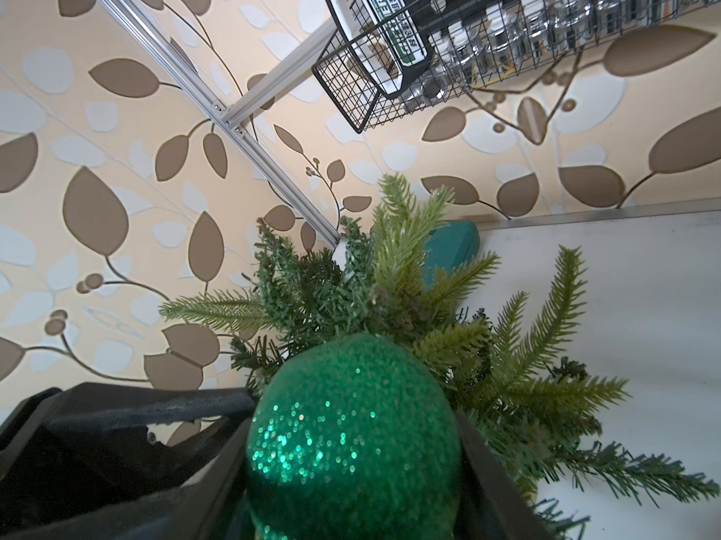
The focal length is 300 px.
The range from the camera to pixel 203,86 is 647 millimetres.
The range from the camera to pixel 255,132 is 711 millimetres.
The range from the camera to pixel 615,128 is 410 millimetres.
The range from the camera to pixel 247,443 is 77 millimetres.
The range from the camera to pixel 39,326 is 496 millimetres.
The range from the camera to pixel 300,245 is 873 millimetres.
